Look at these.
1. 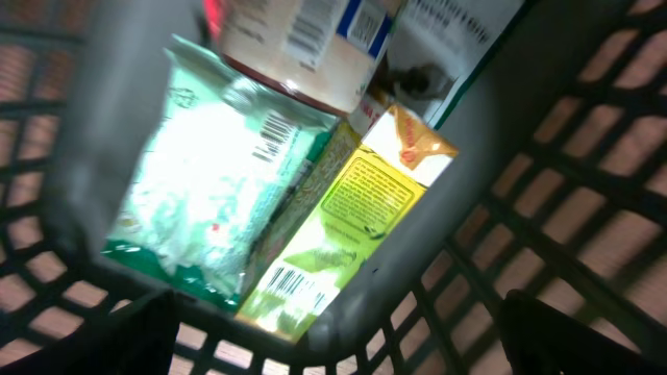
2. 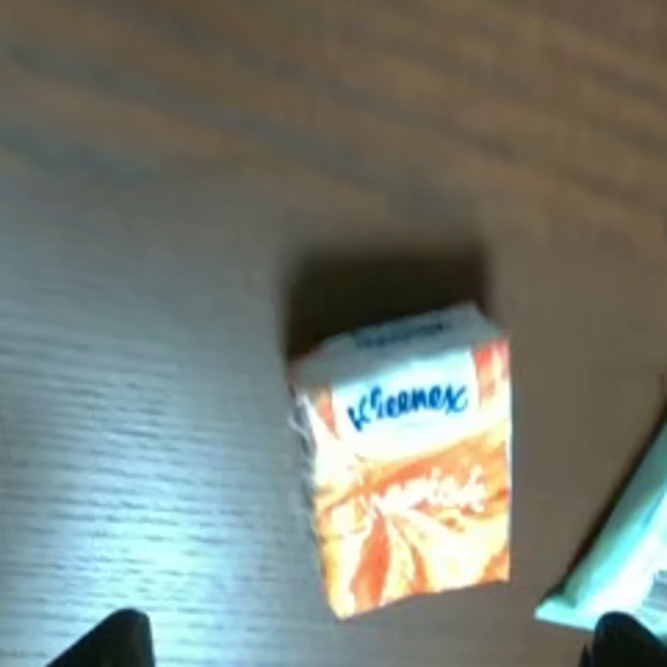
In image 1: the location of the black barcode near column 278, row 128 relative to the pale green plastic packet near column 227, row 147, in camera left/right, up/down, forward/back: 1.0 in to the right, 0.4 in up and 0.0 in forward
